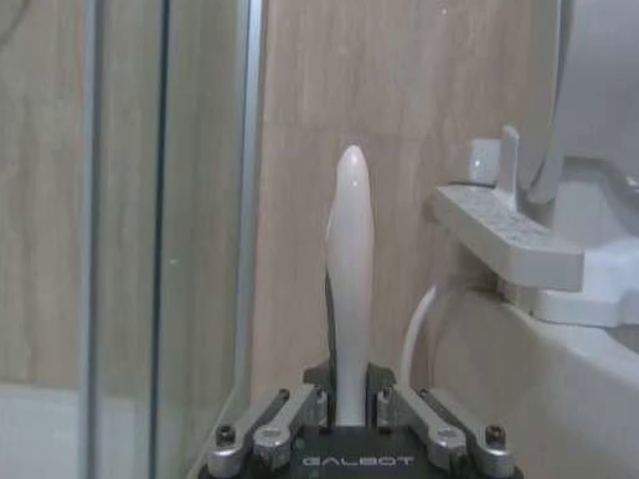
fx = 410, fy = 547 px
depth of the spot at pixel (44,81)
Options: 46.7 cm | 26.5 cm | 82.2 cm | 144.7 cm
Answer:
82.2 cm
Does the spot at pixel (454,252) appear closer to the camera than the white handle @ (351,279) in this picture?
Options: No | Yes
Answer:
No
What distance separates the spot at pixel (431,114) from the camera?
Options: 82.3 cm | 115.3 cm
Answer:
82.3 cm
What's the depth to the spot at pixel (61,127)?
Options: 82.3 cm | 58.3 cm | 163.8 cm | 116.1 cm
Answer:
82.3 cm
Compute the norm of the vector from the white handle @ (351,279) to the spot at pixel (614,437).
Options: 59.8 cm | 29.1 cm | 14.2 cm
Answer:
29.1 cm
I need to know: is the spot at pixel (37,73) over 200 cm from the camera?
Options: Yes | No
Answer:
No
